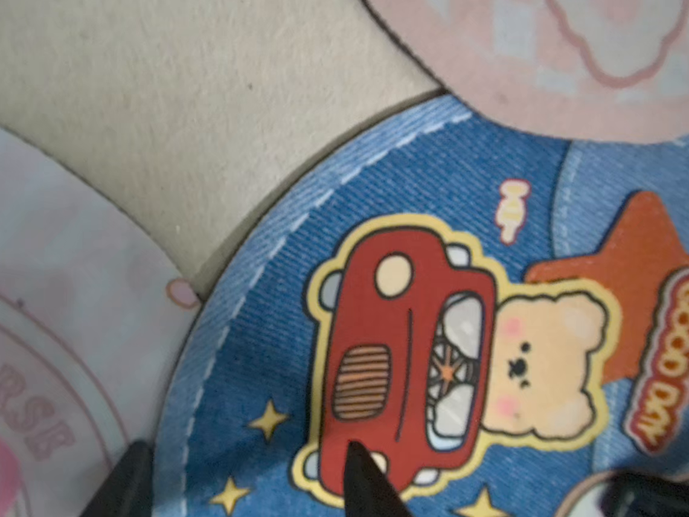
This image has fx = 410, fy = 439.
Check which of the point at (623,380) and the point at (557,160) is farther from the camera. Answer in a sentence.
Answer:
Between the point at (623,380) and the point at (557,160), the object deeper in the scene is the point at (623,380).
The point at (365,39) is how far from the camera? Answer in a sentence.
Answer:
Along the camera's viewing axis, the point at (365,39) is 3.0 inches out.
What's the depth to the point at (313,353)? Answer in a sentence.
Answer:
In this image, the depth of the point at (313,353) is roughly 3.7 inches.
